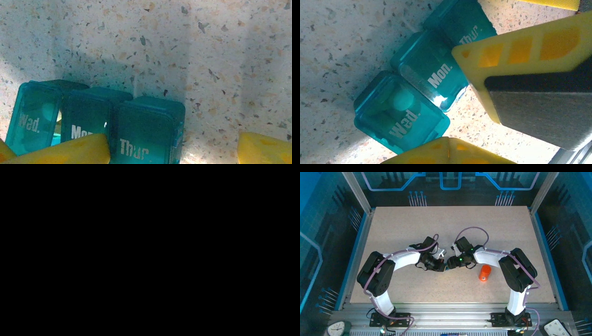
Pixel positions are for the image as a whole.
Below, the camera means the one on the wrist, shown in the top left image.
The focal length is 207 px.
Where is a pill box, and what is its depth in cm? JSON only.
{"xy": [142, 141], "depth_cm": 8.6}
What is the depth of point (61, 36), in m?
0.127
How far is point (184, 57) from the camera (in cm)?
10.3
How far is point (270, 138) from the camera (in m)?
0.082
